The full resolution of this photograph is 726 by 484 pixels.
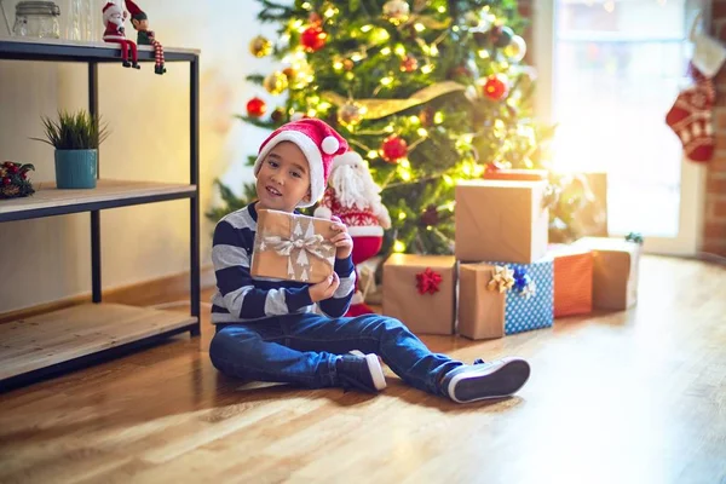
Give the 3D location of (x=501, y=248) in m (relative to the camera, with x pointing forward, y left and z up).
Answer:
(3.10, -0.41, -0.02)

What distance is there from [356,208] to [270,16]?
37.2 inches

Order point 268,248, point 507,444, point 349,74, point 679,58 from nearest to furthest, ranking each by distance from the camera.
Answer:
1. point 507,444
2. point 268,248
3. point 349,74
4. point 679,58

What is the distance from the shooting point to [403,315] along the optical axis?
3.10 m

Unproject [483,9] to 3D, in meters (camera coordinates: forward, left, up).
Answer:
(3.63, -0.42, 0.82)

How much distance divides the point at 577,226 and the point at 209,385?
6.30 ft

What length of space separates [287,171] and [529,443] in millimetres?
896

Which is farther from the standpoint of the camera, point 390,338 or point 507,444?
point 390,338

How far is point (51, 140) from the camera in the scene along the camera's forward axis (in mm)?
2834

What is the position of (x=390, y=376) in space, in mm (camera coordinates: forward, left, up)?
(2547, -67, -331)

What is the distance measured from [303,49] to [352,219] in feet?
2.38

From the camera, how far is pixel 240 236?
2543mm

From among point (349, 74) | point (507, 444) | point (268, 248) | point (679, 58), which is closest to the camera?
point (507, 444)

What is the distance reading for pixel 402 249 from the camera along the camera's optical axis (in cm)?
347

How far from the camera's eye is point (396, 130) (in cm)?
345

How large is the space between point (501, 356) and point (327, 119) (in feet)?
3.59

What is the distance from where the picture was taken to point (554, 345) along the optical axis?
294 centimetres

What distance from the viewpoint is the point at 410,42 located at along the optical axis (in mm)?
3498

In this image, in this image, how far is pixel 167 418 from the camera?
2238mm

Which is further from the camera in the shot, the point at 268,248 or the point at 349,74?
the point at 349,74

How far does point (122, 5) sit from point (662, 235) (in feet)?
8.46

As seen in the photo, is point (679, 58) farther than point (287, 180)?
Yes

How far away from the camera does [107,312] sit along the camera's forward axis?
3.02m
